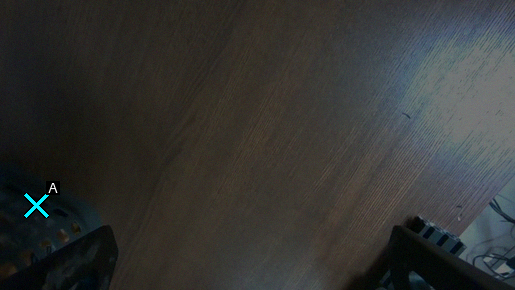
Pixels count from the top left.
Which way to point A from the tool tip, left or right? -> left
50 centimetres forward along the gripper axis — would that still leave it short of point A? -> Nope.
